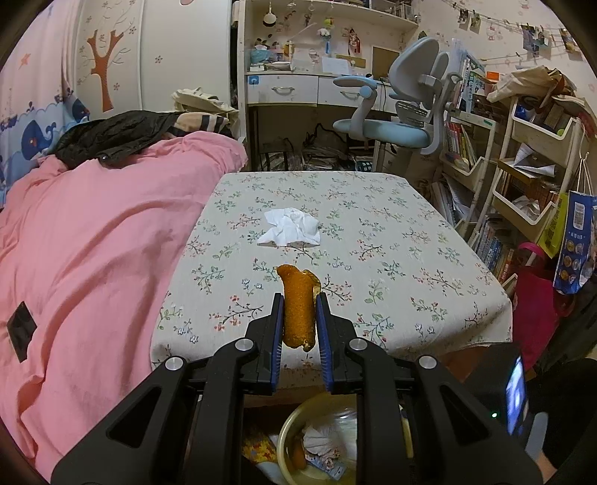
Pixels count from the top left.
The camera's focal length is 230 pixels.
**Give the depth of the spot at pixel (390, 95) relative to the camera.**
Approx. 97.3 centimeters

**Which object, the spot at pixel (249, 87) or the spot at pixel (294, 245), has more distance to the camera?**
The spot at pixel (249, 87)

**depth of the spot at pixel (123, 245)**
Approx. 24.5 centimeters

